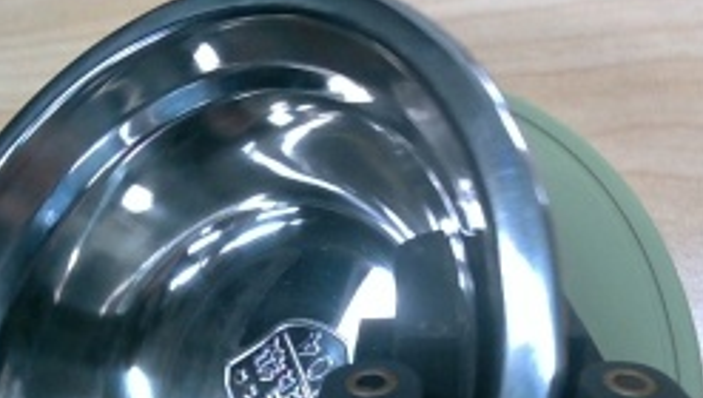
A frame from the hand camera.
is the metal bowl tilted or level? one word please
tilted

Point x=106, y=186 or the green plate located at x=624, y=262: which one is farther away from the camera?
For point x=106, y=186 versus the green plate located at x=624, y=262, the deeper object is point x=106, y=186.

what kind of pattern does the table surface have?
light wood grain

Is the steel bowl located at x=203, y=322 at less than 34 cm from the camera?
yes

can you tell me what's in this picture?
a shiny metal bowl is close to the camera with a round, flat green object behind it on a table, and dark gripper parts show at the bottom edge.

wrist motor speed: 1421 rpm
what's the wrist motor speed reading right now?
1421 rpm

